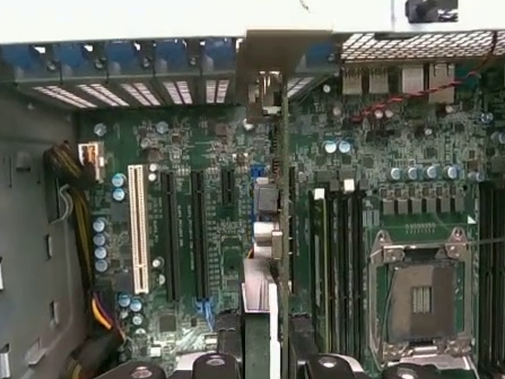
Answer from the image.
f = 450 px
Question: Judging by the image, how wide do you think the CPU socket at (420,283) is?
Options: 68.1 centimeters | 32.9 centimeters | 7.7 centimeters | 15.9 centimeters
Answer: 7.7 centimeters

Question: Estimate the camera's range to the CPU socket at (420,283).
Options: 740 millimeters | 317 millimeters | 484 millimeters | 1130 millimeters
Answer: 317 millimeters

